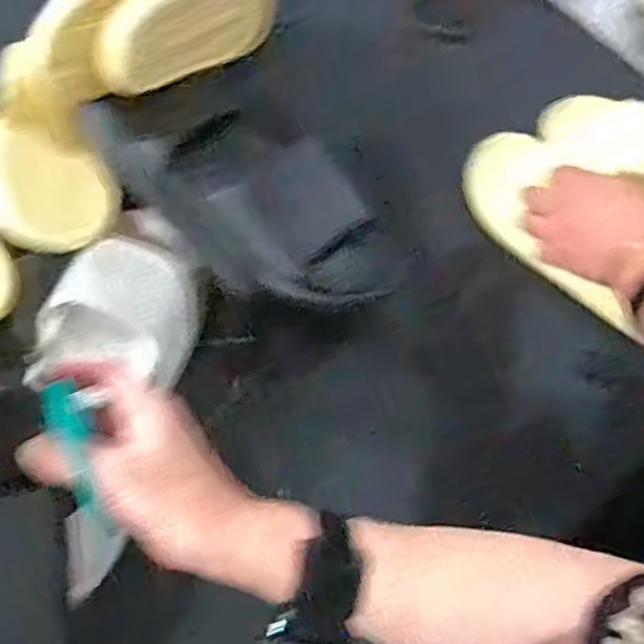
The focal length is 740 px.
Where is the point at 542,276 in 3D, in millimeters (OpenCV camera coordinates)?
(199, -40, 690)

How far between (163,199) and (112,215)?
0.151ft

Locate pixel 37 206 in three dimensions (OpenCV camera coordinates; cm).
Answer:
(-23.2, -9.3, 59.0)

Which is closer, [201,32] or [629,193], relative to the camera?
[629,193]

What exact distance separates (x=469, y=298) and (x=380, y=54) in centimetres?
35.5

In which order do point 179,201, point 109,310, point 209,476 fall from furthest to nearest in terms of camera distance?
point 179,201 → point 109,310 → point 209,476

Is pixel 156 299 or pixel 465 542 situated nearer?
pixel 465 542

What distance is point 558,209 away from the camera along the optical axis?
0.61 meters

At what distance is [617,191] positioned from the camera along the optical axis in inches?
23.83

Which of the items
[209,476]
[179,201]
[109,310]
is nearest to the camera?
[209,476]

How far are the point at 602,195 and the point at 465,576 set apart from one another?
1.154 feet

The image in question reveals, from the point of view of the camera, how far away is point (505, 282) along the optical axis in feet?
2.27

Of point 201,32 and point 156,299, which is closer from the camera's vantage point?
point 156,299

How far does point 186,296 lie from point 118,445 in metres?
0.25

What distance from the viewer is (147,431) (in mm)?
382

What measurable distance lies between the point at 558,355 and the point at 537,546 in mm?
301

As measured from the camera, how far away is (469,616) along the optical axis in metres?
0.37

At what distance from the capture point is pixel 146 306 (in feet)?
1.90

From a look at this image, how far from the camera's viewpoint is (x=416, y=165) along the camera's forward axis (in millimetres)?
902

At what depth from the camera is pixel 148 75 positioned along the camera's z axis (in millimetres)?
622

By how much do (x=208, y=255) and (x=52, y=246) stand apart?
12.7 cm

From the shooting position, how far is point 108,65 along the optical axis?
59.7 centimetres

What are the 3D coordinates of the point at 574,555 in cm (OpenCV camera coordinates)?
(13.0, 12.1, 38.6)
